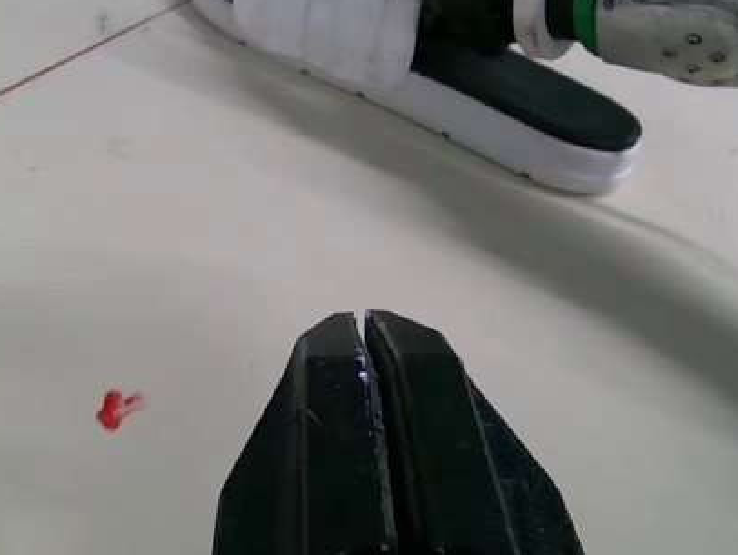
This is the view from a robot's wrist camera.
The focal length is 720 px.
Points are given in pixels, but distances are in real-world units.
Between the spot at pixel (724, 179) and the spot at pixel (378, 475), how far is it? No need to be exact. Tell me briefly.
Looks like 40 cm.
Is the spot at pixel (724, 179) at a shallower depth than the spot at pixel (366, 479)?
No
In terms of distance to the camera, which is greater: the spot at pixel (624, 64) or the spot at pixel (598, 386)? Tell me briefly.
the spot at pixel (624, 64)
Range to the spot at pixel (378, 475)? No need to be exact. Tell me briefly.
The camera is 6 cm from the spot at pixel (378, 475).
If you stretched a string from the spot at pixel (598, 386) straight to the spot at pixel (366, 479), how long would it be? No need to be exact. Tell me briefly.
Roughly 20 cm.
